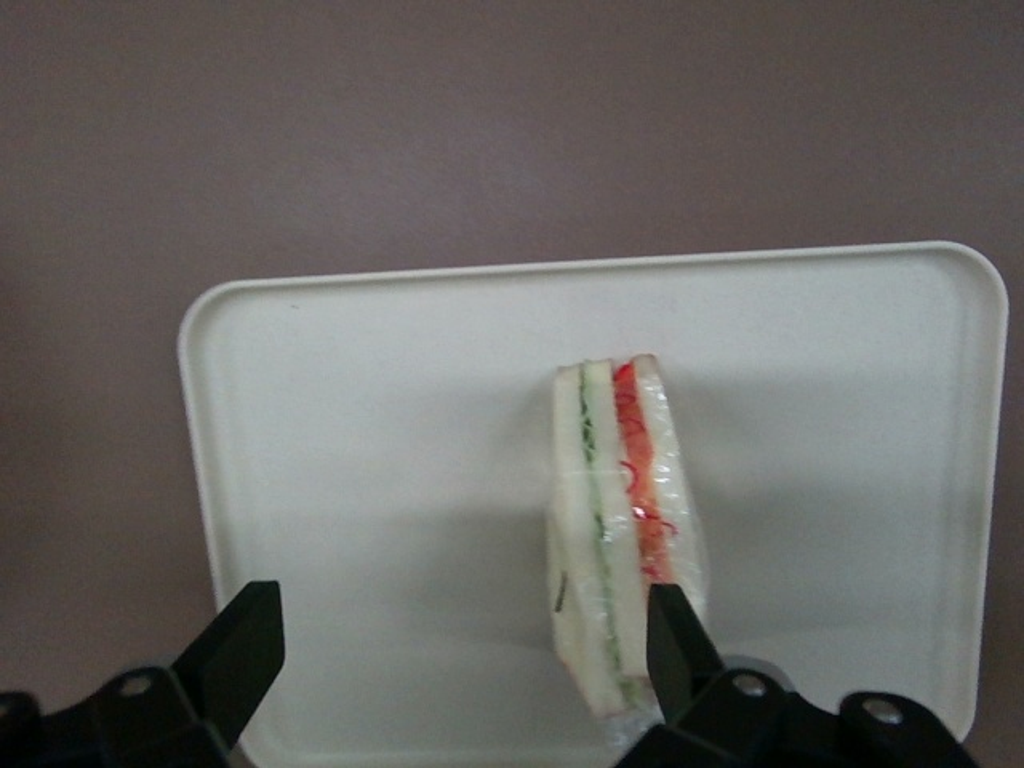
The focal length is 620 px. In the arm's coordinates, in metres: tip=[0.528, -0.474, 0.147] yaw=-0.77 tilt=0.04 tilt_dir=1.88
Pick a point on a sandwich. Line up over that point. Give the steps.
Sandwich: pixel (618, 530)
Where the gripper would land: (500, 456)
Error right in the picture: about 0.049 m
Error up in the picture: about -0.013 m
Picture right, in the arm's axes = (cos(yaw), sin(yaw)) = (cos(-0.77), sin(-0.77)) = (0.718, -0.696)
Picture up, in the arm's axes = (-sin(yaw), cos(yaw)) = (0.696, 0.718)
Move = error right * picture right + error up * picture up = 0.049 * (0.718, -0.696) + (-0.013) * (0.696, 0.718) = (0.026, -0.043) m
New position = tip + move = (0.528, -0.474) + (0.026, -0.043) = (0.554, -0.517) m
Distance to move = sqrt(0.026^2 + (-0.043)^2) = 0.050 m
Already lined up (within 0.02 m)? 0.050 >= 0.02, so no
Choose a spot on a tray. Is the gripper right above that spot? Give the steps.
Tray: pixel (354, 464)
Where the gripper would land: (500, 456)
Error right in the picture: about -0.073 m
Error up in the picture: about -0.004 m
Picture right, in the arm's axes = (cos(yaw), sin(yaw)) = (cos(-0.77), sin(-0.77)) = (0.718, -0.696)
Picture up, in the arm's axes = (-sin(yaw), cos(yaw)) = (0.696, 0.718)
Move = error right * picture right + error up * picture up = -0.073 * (0.718, -0.696) + (-0.004) * (0.696, 0.718) = (-0.055, 0.048) m
New position = tip + move = (0.528, -0.474) + (-0.055, 0.048) = (0.473, -0.426) m
Distance to move = sqrt((-0.055)^2 + 0.048^2) = 0.073 m
Lined up (within 0.02 m)? 0.073 >= 0.02, so no
